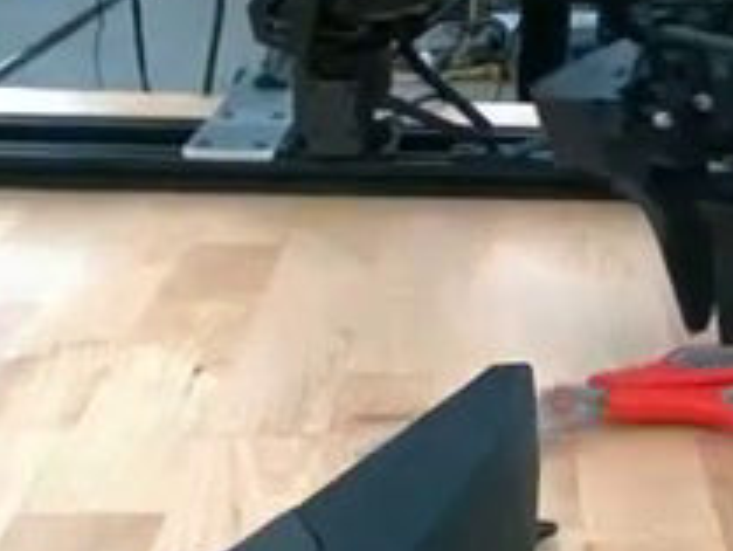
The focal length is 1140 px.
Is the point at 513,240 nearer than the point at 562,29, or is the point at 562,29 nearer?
the point at 513,240

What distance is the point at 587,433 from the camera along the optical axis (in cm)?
43.7

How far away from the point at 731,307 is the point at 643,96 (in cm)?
10.6

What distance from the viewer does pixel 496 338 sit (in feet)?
1.67

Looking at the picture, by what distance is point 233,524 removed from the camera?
40.5 centimetres

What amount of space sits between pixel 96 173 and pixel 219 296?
6.40 inches

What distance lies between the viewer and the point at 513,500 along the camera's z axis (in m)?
0.09

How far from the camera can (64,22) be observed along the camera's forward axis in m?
4.16

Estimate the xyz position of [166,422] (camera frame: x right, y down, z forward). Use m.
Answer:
(-0.072, 0.055, 0.464)

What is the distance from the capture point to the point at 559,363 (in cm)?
48.5

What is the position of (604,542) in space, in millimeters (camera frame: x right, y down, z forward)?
(80, 89, 379)

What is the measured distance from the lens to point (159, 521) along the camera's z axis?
1.347ft

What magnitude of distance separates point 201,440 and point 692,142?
0.21 metres

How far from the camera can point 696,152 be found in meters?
0.42

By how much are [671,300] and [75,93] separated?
0.46 metres

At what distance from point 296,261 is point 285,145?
0.11m

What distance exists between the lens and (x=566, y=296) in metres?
0.54

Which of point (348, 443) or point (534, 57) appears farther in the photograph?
point (534, 57)

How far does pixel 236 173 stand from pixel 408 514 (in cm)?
60.4

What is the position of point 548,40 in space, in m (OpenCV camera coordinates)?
(0.232, -0.302, 1.439)

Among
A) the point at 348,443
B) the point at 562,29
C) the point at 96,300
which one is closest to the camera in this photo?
the point at 348,443

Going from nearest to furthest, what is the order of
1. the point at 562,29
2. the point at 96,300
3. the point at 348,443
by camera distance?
the point at 348,443, the point at 96,300, the point at 562,29
